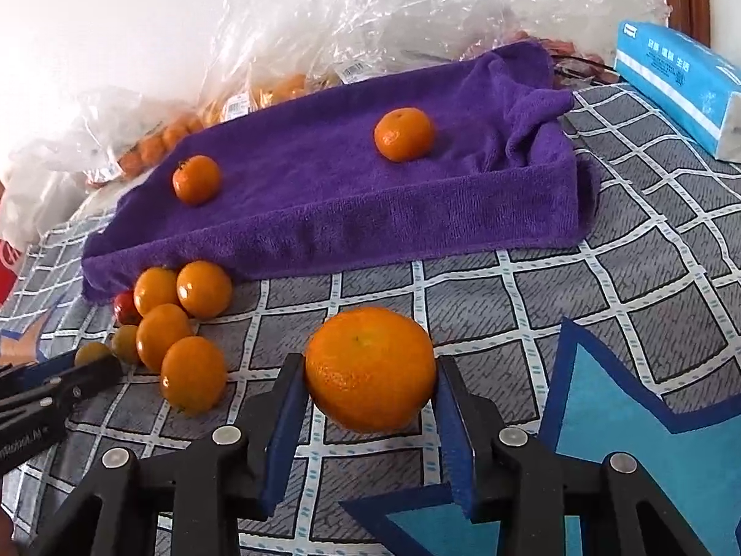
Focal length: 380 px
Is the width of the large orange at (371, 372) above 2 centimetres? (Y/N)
Y

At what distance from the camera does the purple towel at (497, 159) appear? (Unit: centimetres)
Maybe 22 centimetres.

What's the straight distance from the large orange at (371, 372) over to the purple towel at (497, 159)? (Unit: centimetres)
Straight line: 17 centimetres.

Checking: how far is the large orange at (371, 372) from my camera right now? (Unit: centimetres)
10 centimetres.

